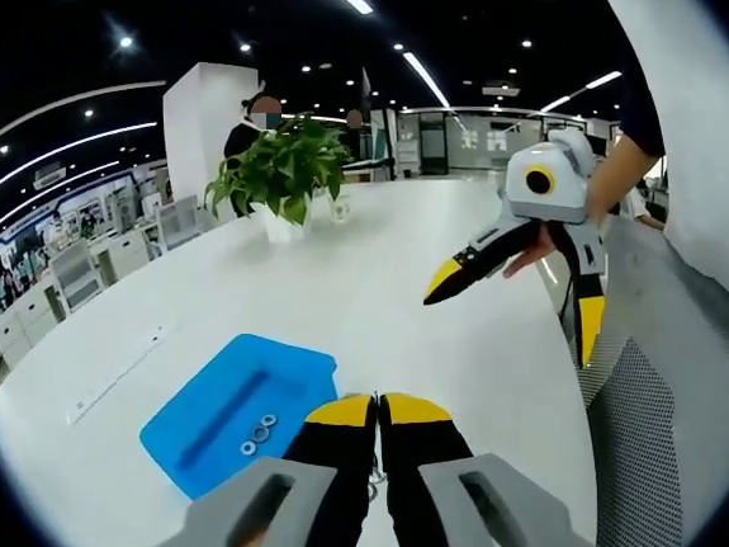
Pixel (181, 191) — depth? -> 275.9cm
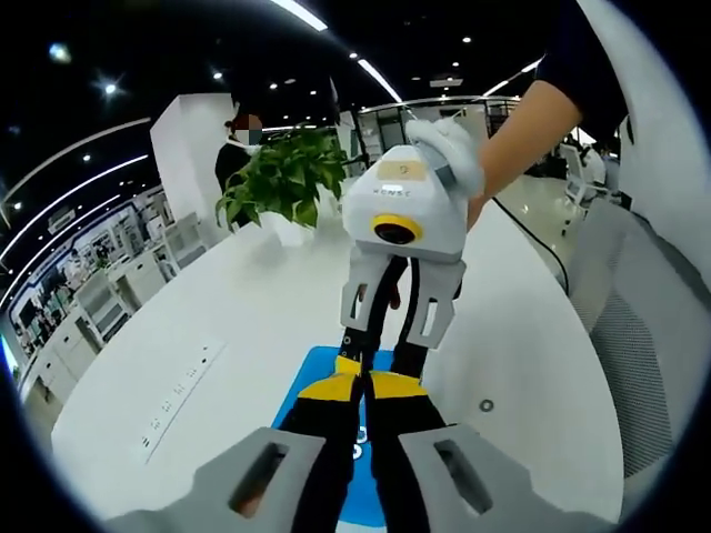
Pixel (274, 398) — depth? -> 24.5cm
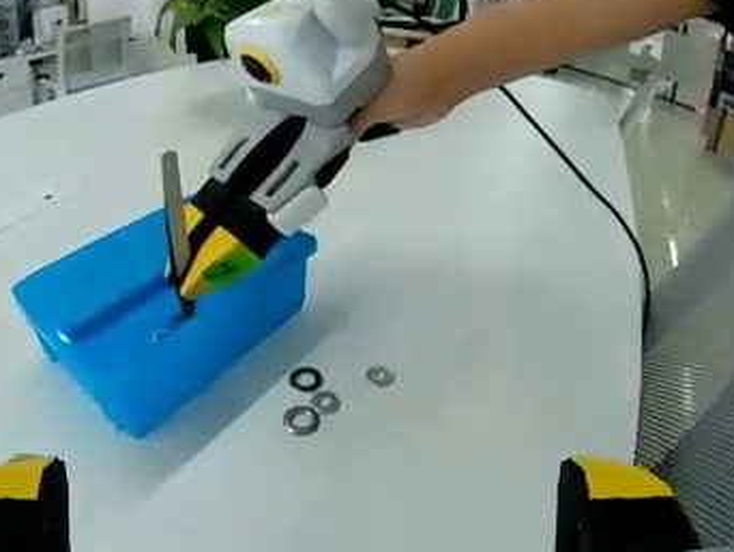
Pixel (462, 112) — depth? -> 85.6cm
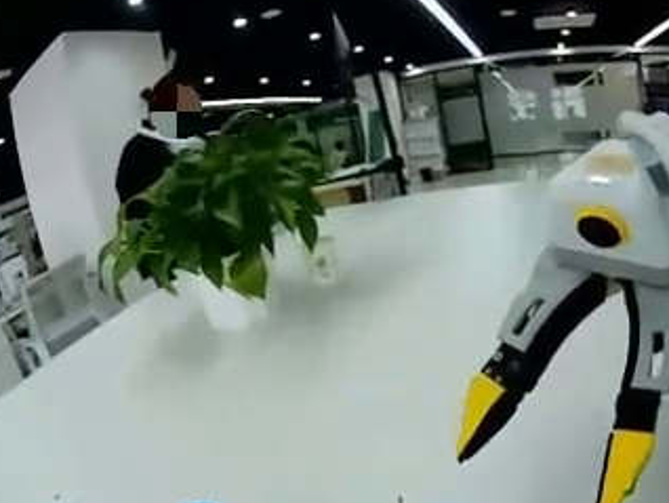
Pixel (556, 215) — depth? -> 19.9cm
